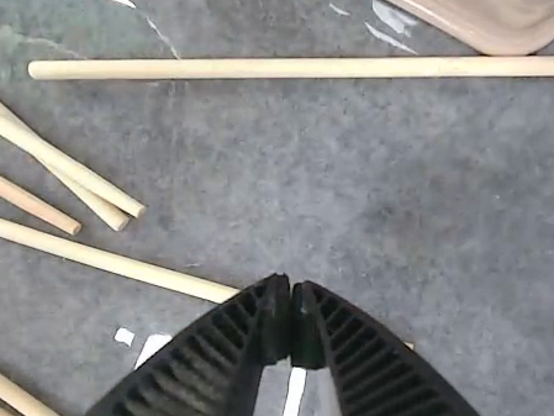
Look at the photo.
the depth at the point at <191, 14>? Use centimeters. Answer: 18.0cm.
What's the camera's distance to the point at <20, 142>? Use centimeters. Answer: 19.0cm.
Compared with the point at <33, 175>, is the point at <497, 78> farther from the camera? Reply YES or NO. Answer: NO.
